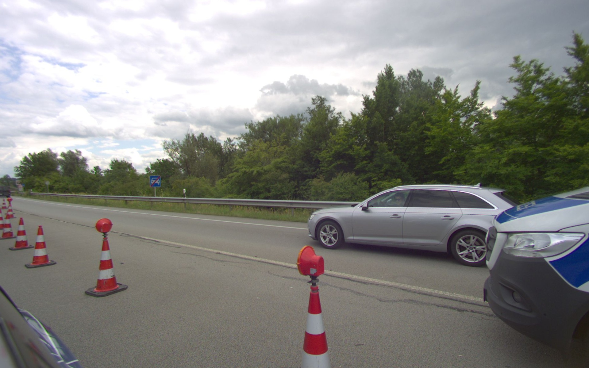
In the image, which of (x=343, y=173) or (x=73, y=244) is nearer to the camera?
(x=73, y=244)

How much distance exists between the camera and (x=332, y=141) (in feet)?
61.7

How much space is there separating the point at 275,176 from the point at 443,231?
44.6 feet

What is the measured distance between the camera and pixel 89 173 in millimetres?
63155

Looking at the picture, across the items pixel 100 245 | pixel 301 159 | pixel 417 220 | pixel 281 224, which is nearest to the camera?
pixel 417 220

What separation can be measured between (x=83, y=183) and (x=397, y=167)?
6605cm

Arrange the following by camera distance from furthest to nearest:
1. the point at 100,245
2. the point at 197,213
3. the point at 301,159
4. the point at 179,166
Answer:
the point at 179,166 → the point at 301,159 → the point at 197,213 → the point at 100,245

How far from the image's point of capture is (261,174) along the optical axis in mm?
20266

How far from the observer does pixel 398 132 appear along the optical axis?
17.2 metres

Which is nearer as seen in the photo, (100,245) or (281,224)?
(100,245)

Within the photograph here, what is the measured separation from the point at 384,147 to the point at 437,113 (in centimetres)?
309

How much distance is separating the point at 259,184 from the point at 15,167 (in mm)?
77496

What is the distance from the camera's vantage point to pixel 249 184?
78.2ft

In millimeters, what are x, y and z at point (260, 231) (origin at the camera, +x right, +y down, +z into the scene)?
(-945, 1508, 9714)

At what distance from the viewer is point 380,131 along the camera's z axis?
18.2 m

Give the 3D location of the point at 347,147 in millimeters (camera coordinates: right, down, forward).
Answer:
(3208, -1923, 17032)

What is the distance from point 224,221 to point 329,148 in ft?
30.0

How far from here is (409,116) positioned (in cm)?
1728

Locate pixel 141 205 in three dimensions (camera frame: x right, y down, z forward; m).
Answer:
(-11.36, 1.66, 23.43)

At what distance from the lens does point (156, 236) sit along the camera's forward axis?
9247 millimetres

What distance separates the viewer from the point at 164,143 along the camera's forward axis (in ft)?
164

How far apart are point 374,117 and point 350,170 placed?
3423 mm

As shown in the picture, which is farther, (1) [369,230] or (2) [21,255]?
(2) [21,255]
